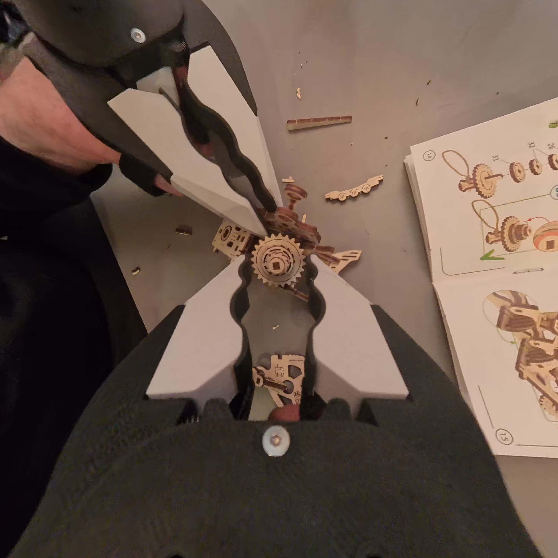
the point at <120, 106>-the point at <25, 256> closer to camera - The point at <120, 106>.
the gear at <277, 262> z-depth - 14.1 cm.
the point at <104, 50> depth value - 10.7 cm.
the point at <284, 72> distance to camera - 21.2 cm.
